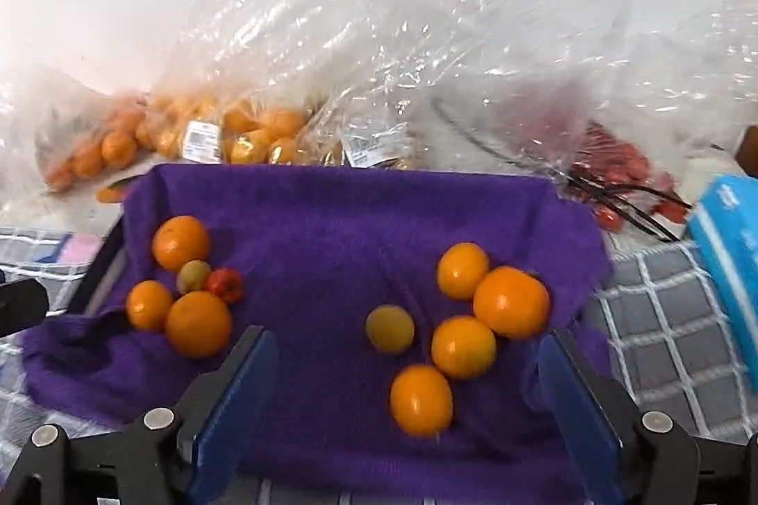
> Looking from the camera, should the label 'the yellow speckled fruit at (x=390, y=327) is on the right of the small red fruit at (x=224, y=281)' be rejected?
no
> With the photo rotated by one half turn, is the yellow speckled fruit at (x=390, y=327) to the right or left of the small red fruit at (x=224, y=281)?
left
